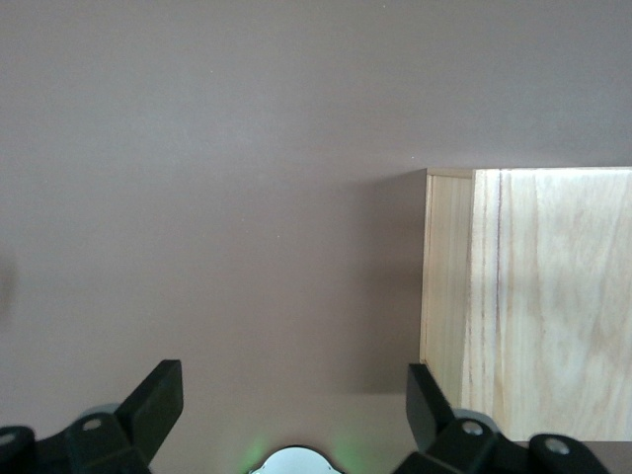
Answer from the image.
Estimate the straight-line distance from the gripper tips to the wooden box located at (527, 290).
about 15.1 in
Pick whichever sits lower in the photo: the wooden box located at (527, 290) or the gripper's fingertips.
the gripper's fingertips
